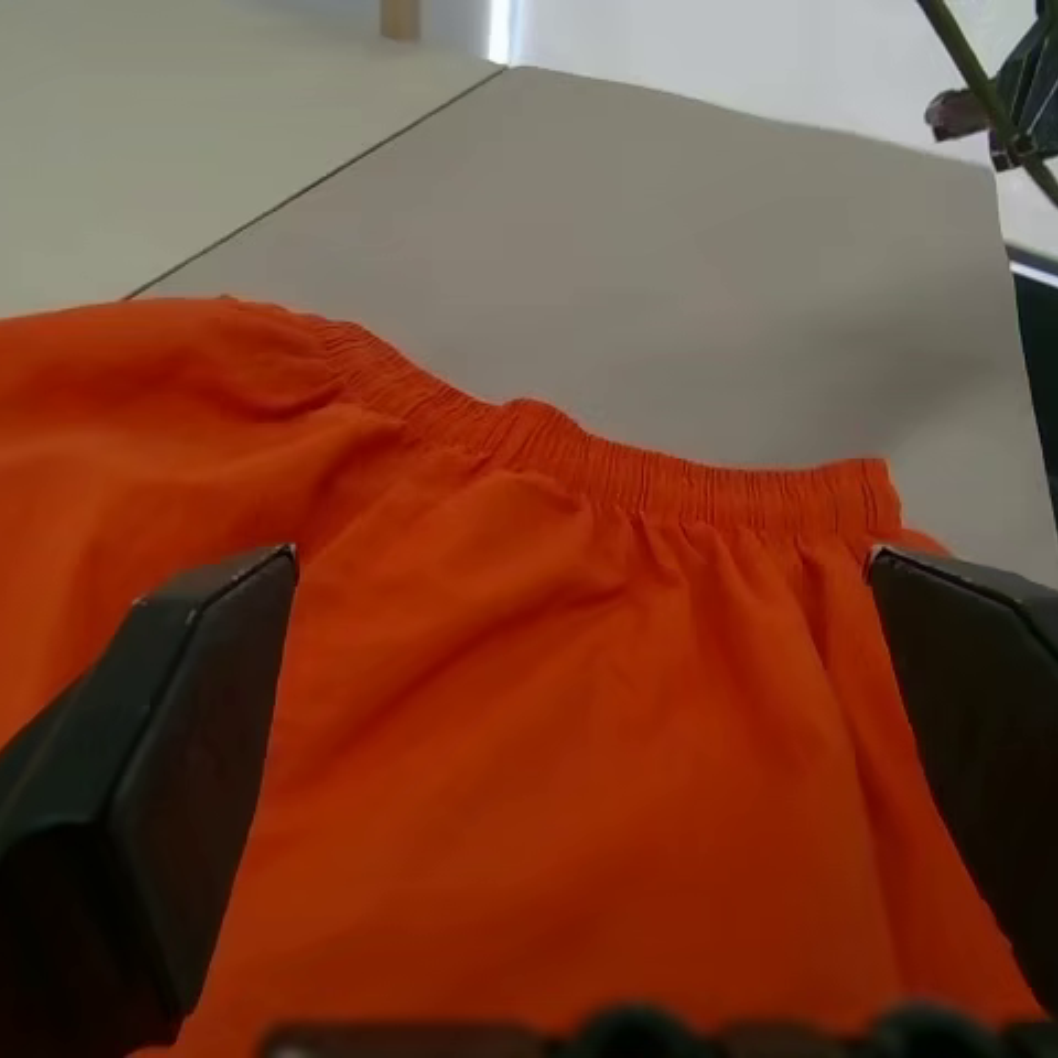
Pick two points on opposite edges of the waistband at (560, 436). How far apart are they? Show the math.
Real size ≈ 19.3 cm
Opposite edges: (337, 379), (901, 524)
Apparent size = √((901 - 337)² + (524 - 379)²) = 582 px
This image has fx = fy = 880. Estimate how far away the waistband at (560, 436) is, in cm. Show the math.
Depth = focal length × real size / apparent size = 880 × 19.3 / 582 = 29.2 cm
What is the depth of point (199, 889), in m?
0.072
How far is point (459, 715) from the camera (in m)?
0.213
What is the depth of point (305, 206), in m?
0.458
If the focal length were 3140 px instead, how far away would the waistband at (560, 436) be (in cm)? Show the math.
Depth = focal length × real size / apparent size = 3140 × 19.3 / 582 = 104.1 cm
